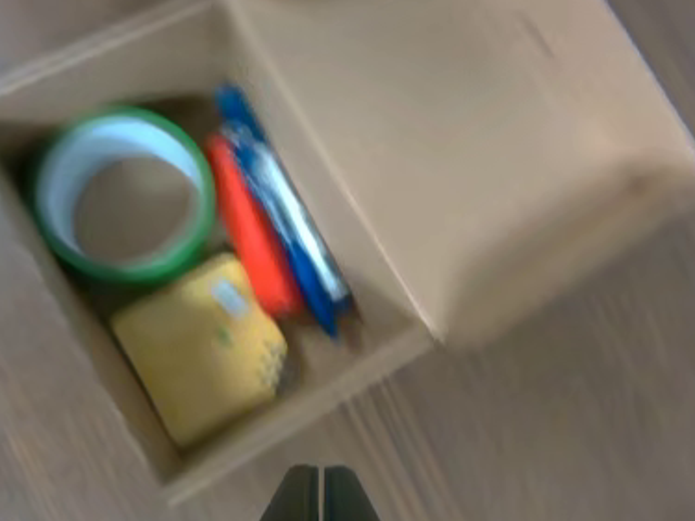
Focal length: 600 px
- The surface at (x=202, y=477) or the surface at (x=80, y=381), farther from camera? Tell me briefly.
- The surface at (x=80, y=381) is the farther one.
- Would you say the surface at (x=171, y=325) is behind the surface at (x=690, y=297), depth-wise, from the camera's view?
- nope
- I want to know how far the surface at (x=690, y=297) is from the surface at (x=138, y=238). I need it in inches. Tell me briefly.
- Estimated: 14.3 inches.
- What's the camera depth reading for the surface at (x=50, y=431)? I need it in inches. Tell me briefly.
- Roughly 12.9 inches from the viewpoint.
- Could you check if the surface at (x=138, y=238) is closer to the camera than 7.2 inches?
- nope
